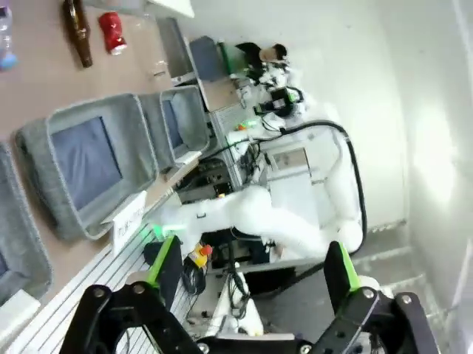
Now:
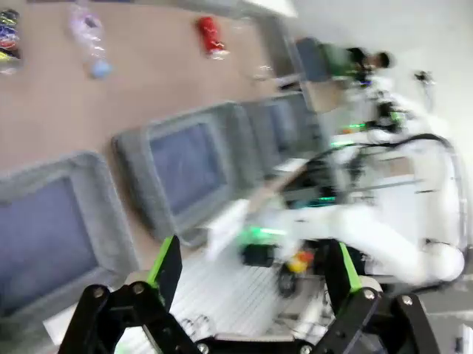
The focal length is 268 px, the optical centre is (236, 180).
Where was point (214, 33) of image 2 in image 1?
[116, 28]
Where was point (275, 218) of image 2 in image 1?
[174, 214]
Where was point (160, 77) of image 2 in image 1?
[62, 69]
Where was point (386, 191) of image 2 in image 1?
[281, 182]
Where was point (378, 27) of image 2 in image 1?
[276, 29]
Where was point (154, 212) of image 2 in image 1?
[57, 206]
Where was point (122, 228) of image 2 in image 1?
[28, 223]
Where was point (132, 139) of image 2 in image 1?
[33, 130]
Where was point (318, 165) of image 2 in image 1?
[212, 164]
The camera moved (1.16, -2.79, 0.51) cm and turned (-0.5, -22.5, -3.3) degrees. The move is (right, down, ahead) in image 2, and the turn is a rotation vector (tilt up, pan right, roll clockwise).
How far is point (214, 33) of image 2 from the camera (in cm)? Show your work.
In image 1: (116, 28)
Lens distortion: too large to triangulate
Depth by eye ≈ 66.9 cm
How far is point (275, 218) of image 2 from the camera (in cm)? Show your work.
In image 1: (174, 214)
Lens distortion: small
With the camera's turn undone = (174, 214) rotated by (0.5, 22.5, 3.3) degrees = (279, 211)
Parallax in y = 211 − 218 = -7 px, too small to triangulate
Depth by eye ≈ 96.6 cm
